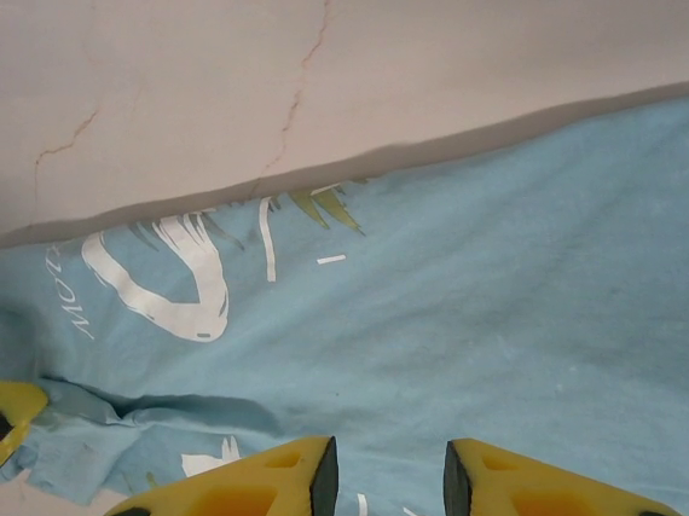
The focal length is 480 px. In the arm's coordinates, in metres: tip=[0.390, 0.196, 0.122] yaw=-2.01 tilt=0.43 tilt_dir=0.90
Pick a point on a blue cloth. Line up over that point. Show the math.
Blue cloth: at (554, 299)
Where the gripper would land: (502, 286)
Error right in the picture: about 0.020 m
Error up in the picture: about -0.002 m
Picture right, in the arm's axes = (cos(yaw), sin(yaw)) = (cos(-2.01), sin(-2.01)) = (-0.425, -0.905)
Picture up, in the arm's axes = (-sin(yaw), cos(yaw)) = (0.905, -0.425)
Move = error right * picture right + error up * picture up = 0.020 * (-0.425, -0.905) + (-0.002) * (0.905, -0.425) = (-0.010, -0.017) m
Goal = tip + move = (0.390, 0.196) + (-0.010, -0.017) = (0.380, 0.179) m
Length of the move = sqrt((-0.010)^2 + (-0.017)^2) = 0.01972 m
Lined up before the move (within 0.02 m)? 0.01972 < 0.02, so yes
